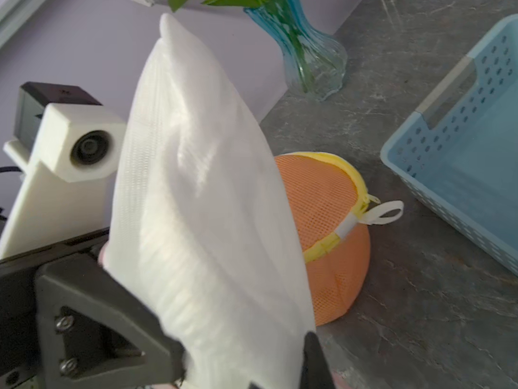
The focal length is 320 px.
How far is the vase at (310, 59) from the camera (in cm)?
52.7
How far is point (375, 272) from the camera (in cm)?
37.5
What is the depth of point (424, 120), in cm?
35.1
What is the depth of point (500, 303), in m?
0.296
